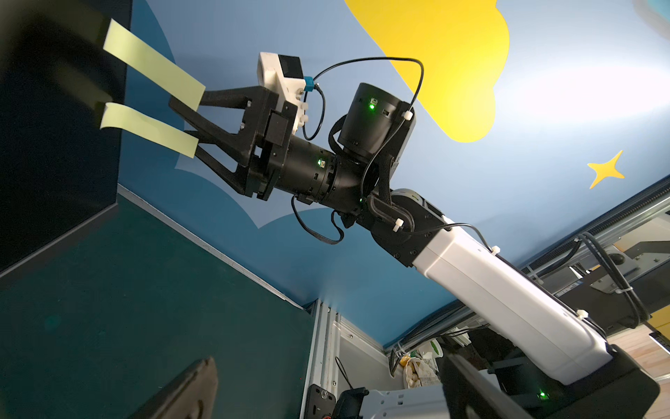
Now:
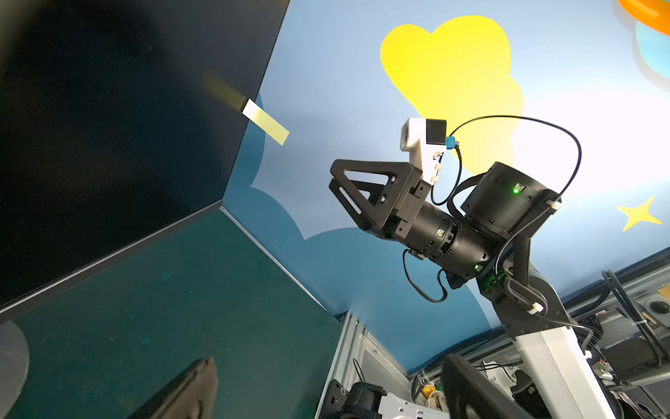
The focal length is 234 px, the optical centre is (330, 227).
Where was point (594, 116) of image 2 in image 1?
[581, 61]
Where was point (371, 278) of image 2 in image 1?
[340, 262]
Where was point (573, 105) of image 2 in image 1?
[561, 48]
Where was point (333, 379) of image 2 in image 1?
[312, 384]
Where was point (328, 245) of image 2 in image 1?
[288, 233]
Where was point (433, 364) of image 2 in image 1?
[408, 335]
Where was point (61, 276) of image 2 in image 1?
out of view
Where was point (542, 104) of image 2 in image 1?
[529, 46]
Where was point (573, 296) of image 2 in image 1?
[538, 255]
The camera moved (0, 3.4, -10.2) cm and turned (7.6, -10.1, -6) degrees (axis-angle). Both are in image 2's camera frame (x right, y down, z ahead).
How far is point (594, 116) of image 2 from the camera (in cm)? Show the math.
Match in image 1: (581, 61)
Lens distortion: small, but non-square pixels can throw off triangulation
Depth ≈ 42.1 cm
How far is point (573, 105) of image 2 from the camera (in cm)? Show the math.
Match in image 1: (561, 48)
Lens distortion: small, but non-square pixels can throw off triangulation
Depth ≈ 42.2 cm
